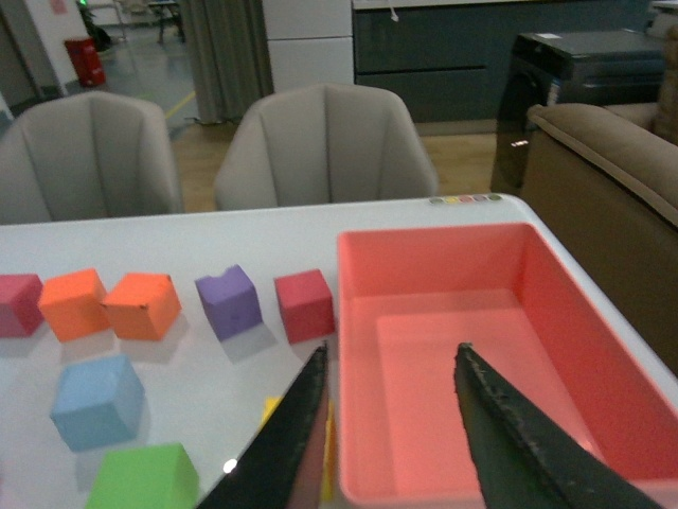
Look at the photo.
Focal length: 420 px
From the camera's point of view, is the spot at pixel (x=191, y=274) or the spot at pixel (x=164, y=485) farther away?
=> spot at pixel (x=191, y=274)
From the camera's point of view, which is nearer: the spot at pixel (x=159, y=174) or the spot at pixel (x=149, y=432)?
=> spot at pixel (x=149, y=432)
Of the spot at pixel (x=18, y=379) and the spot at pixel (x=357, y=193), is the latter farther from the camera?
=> yep
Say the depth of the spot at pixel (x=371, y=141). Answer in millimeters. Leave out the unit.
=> 952
